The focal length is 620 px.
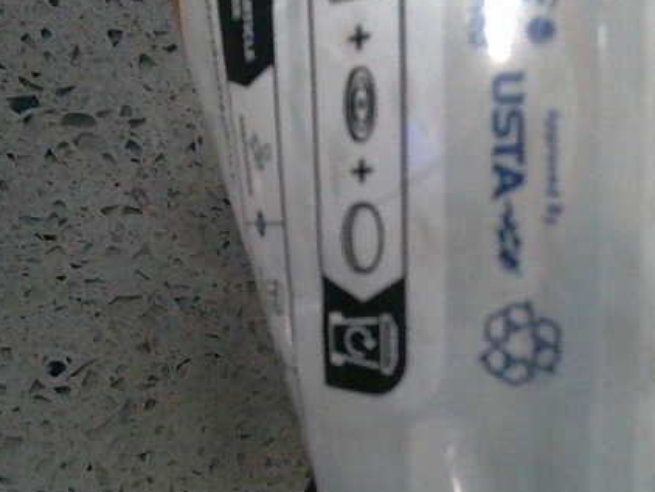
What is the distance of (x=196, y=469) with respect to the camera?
118mm

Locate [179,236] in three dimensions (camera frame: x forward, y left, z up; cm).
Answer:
(11.2, 2.6, 0.2)

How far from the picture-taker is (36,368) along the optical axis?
0.10 metres

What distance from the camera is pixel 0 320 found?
0.10 meters

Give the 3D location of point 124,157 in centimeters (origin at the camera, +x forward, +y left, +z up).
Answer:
(10.7, 3.4, 1.5)

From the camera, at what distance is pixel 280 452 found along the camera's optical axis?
0.416 feet

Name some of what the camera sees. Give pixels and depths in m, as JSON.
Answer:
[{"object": "tennis can", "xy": [491, 228], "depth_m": 0.050}]

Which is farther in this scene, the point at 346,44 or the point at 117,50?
the point at 117,50

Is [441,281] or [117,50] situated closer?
[441,281]

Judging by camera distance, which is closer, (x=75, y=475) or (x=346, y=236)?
(x=346, y=236)

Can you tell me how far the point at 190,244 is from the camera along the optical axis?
114 millimetres

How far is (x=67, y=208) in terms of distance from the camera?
0.10 meters

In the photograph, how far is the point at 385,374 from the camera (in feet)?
0.18

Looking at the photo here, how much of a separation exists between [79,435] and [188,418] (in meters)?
0.02

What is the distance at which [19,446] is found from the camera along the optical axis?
0.338ft

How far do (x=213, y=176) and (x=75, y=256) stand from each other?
0.03m
